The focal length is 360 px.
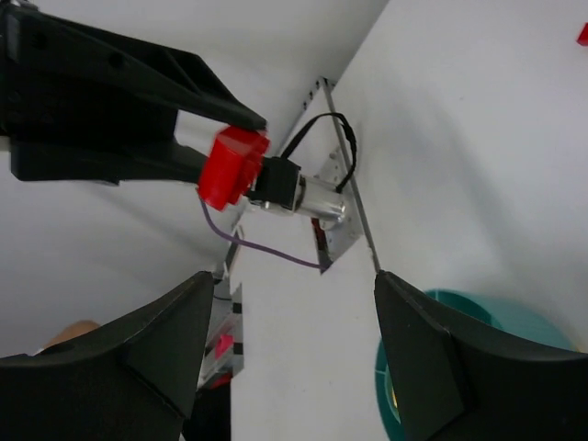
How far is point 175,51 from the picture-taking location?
0.739 feet

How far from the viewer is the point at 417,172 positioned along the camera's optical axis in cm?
47.6

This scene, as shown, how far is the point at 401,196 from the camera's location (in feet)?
1.626

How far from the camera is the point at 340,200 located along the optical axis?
0.601m

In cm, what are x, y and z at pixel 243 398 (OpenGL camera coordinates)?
(-13.5, -40.4, -83.8)

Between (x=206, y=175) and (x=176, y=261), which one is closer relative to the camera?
(x=206, y=175)

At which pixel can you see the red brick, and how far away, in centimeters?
(231, 165), 17.2 centimeters

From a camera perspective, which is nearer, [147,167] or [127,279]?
[147,167]

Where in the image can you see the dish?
(478, 308)

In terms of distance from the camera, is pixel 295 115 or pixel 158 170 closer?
pixel 158 170

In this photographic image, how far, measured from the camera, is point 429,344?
86 millimetres

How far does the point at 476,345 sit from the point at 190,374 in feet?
0.271

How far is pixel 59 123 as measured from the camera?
198mm

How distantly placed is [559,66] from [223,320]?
3.069 feet

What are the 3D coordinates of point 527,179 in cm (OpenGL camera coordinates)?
(21.5, 4.3, -33.9)

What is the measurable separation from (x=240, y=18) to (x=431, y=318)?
0.766 m

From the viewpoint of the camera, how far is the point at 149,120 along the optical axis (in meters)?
0.238

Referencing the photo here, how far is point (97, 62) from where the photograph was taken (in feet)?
0.587

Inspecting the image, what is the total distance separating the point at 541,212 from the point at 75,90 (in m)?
0.368
